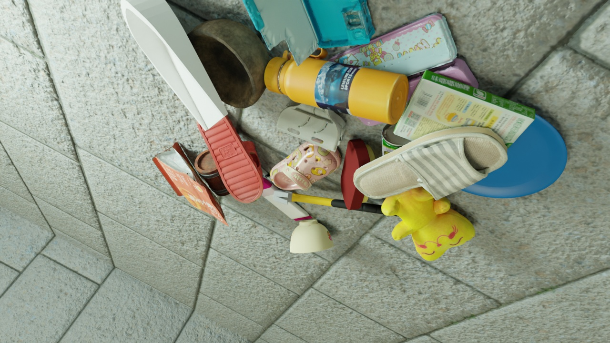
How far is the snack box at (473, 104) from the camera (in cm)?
67.8
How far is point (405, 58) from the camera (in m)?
0.675
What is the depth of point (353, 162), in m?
0.872
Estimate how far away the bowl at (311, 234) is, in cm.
116.5
